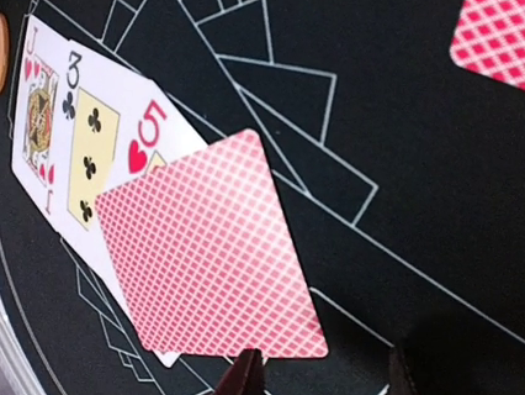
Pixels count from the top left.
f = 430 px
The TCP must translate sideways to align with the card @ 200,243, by 0.037 m left.
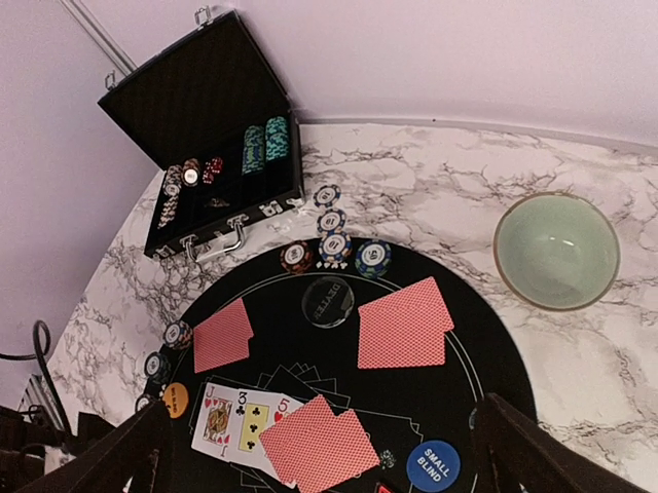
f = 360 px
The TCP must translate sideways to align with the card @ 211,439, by 0.129 m left.
